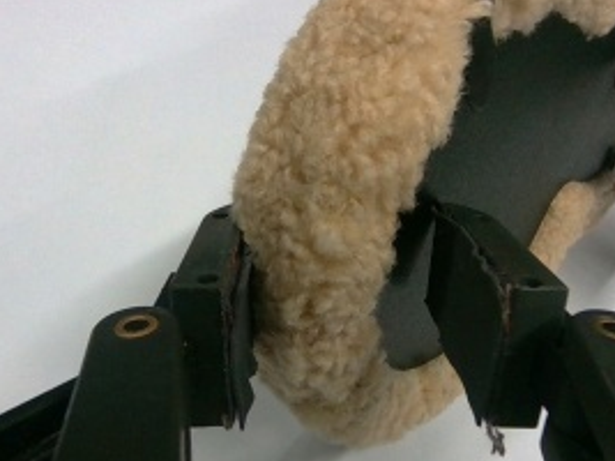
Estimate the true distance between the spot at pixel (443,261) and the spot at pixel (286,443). roughly 8.3 centimetres
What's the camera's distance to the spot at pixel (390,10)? Depth: 7.6 centimetres.
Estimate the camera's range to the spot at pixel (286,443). Roughly 14.8 centimetres from the viewpoint.
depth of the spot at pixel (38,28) 26.6 centimetres, roughly.
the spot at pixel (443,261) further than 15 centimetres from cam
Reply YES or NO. NO
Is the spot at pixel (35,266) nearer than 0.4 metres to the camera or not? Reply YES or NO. YES
